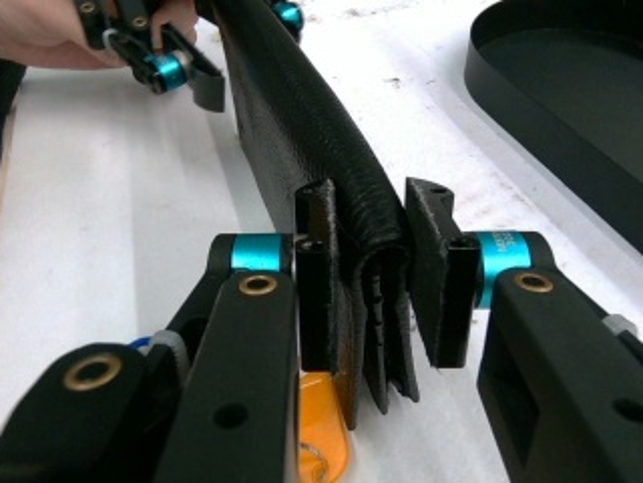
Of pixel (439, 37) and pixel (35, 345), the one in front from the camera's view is pixel (35, 345).
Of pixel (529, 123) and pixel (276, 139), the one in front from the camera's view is pixel (276, 139).
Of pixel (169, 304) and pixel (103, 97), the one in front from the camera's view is pixel (169, 304).
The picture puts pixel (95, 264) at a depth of 22 centimeters.
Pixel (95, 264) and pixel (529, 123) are 24 centimeters apart.
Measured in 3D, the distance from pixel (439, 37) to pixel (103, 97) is 26 centimeters.
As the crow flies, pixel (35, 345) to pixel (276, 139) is 14 centimeters.
